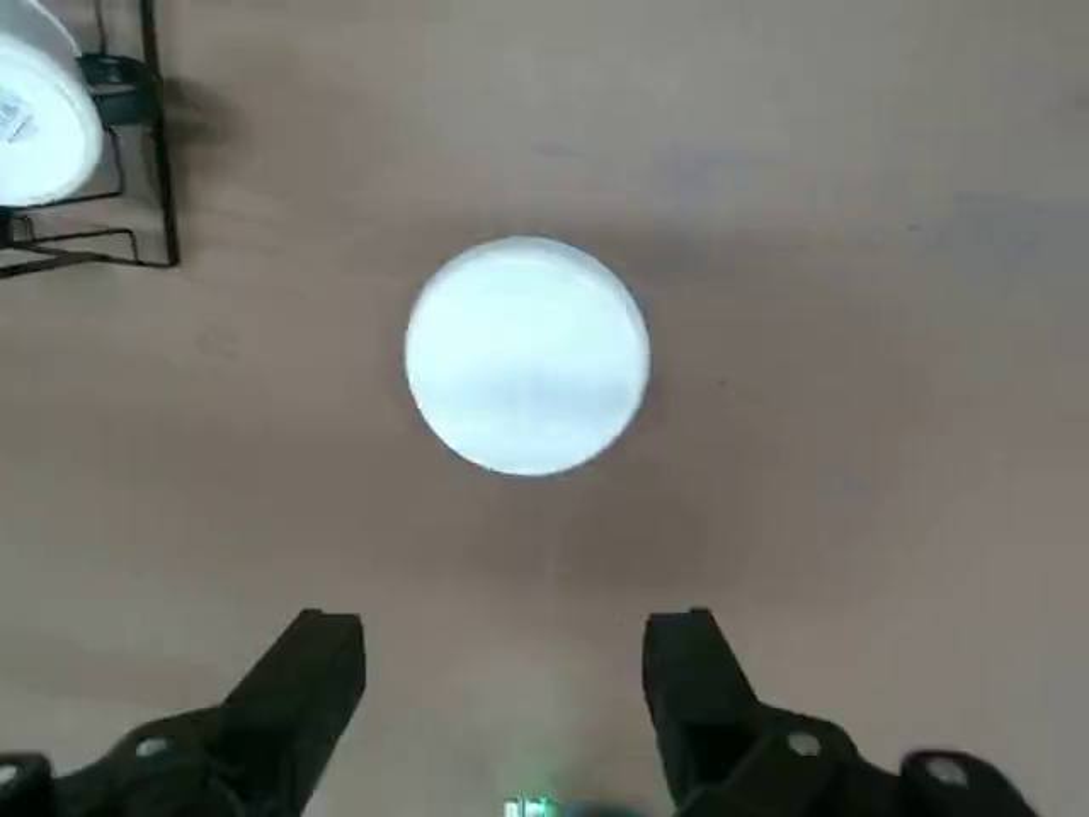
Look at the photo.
> Any idea how wide the round white plastic plate near x=526, y=356 is, in cm? A rough figure will do. Digits only.
17
> how far away is the glossy white mug near x=43, y=126 from the camera in this shot
In cm, please. A rough figure will do. Digits only.
33
> how far away is the round white plastic plate near x=526, y=356 from the camera in this shot
In cm, please. A rough figure will do. Digits only.
47
